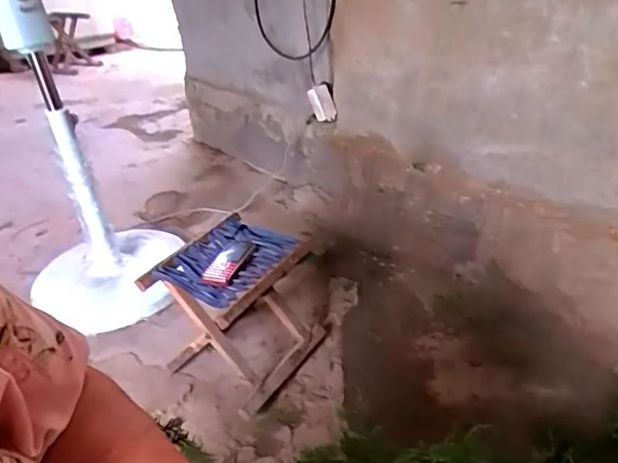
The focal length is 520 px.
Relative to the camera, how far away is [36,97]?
238.8cm

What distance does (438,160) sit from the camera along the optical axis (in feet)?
3.761

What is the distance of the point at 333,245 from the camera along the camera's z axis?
4.467 ft

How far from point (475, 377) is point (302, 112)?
803 mm

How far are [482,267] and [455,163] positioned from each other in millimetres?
236

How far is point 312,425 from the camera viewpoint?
92.7cm

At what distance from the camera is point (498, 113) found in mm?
1028

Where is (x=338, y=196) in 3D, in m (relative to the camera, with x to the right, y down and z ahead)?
(0.080, -0.094, 1.399)

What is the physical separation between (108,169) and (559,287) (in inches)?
60.88

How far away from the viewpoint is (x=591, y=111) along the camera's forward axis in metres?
0.899

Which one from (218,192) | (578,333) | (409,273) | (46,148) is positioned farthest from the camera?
(46,148)

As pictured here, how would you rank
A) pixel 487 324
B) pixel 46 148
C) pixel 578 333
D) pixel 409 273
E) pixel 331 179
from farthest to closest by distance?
pixel 46 148, pixel 331 179, pixel 409 273, pixel 487 324, pixel 578 333

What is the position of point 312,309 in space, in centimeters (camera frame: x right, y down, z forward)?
(0.7, 17.7, 117.1)

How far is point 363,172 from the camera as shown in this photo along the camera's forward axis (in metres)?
1.318

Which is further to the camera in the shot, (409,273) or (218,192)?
(218,192)

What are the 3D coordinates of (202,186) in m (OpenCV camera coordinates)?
(-0.344, -0.146, 1.664)

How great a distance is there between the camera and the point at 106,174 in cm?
185.2

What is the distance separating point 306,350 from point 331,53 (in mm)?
744

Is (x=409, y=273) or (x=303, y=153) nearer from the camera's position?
(x=409, y=273)

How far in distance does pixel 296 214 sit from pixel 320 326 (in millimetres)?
472

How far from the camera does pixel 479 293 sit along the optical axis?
3.670ft

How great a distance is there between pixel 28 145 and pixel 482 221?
70.17 inches

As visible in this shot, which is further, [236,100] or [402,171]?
[236,100]
